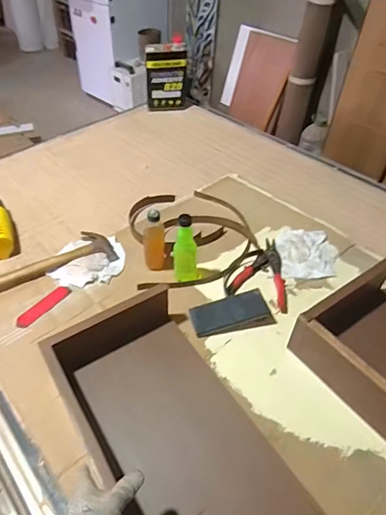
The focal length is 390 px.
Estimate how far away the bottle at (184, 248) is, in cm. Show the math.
Opposite edges: (184, 214), (185, 282)
Real size ≈ 16.2 cm
Size in pixels = √((185 − 184)² + (282 − 214)²) = 68 px
Distance from the camera = focal length × real size ÷ size in pixels = 390 × 16.2 ÷ 68 = 92.9 cm
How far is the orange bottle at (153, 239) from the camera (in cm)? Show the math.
Opposite edges: (154, 208), (153, 271)
Real size ≈ 15.7 cm
Size in pixels = √((154 − 153)² + (271 − 208)²) = 63 px
Distance from the camera = focal length × real size ÷ size in pixels = 390 × 15.7 ÷ 63 = 97.2 cm
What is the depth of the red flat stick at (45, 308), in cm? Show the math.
Opposite edges: (16, 326), (68, 287)
Real size ≈ 16.0 cm
Size in pixels = √((68 − 16)² + (326 − 287)²) = 65 px
Distance from the camera = focal length × real size ÷ size in pixels = 390 × 16.0 ÷ 65 = 96.0 cm
